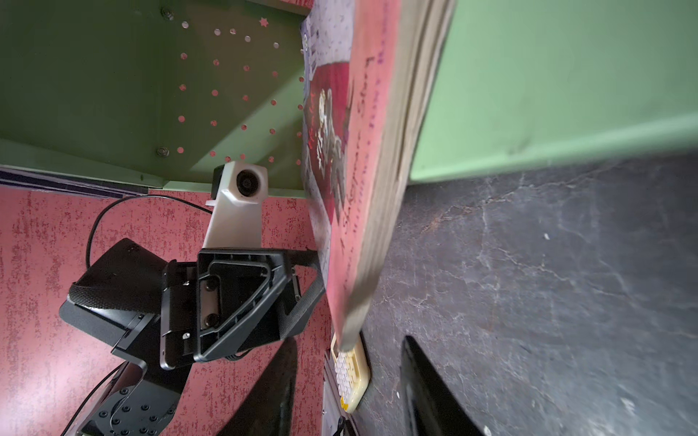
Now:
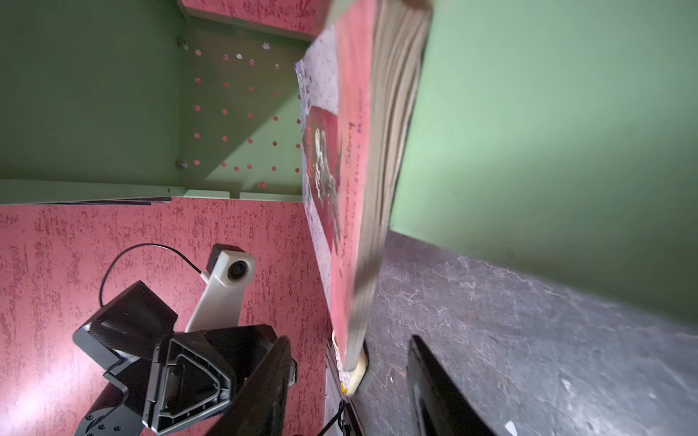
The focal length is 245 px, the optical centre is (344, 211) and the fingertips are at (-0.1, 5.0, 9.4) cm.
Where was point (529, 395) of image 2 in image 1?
[576, 416]
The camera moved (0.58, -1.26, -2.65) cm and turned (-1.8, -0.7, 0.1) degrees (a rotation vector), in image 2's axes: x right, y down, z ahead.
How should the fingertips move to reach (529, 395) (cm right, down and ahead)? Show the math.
In image 1: (576, 416)
Lens distortion: small
Without the rotation = (576, 416) rotated by (1.8, 0.7, -0.1) degrees = (576, 405)
Shift in x = 576 - 529 = 47 px
Pixels from centre = 576 - 344 = 232 px
Depth = (focal length * move right - pixels from centre * move ahead) / shift = (245 * 0.58 - 232 * (-2.65)) / 47 = (142.1 - (-614.8)) / 47 = 756.9 / 47 = 16.1 cm
Right of the camera: about 12.2 cm
Down from the camera: about 11.3 cm
Offset = (right, down, depth) - fingertips = (12.2, 11.3, 16.1) - (-0.1, 5.0, 9.4) = (12.3, 6.3, 6.7) cm
Between the fingers? no
